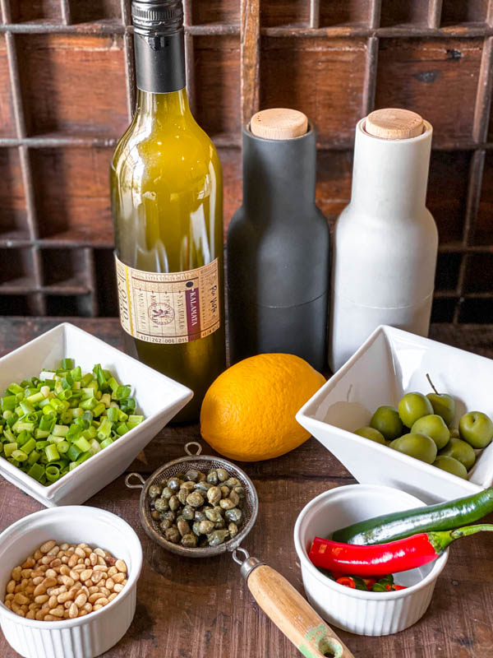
- Quick one: depth of the white ramekin located at x=347, y=598, in millimeters? Tell me briefly.
- Depth: 740mm.
- Tell me how far it is between the white salt grinder located at x=383, y=235 and the black pepper grinder located at x=278, y=244. [millimeters] Tell me briefly.
- My estimate is 77mm.
- What distance separates the wooden lid located at x=278, y=123 from the camera, in millimeters? Tell me briefly.
- Approximately 866mm.
- Measure the straight-line distance from the wooden lid located at x=278, y=123 to the green olive located at x=416, y=447. [millimeters] Tell me briefly.
- About 252mm, straight-line.
- So how far away from us is the black pepper grinder located at x=278, y=244 in this picture, in millimeters? Tell me briefly.
- The camera is 889mm from the black pepper grinder located at x=278, y=244.
- From where this photo was taken, how far away is the white salt grinder located at x=383, y=235, in millimeters? Tell me briefly.
- Approximately 883mm.
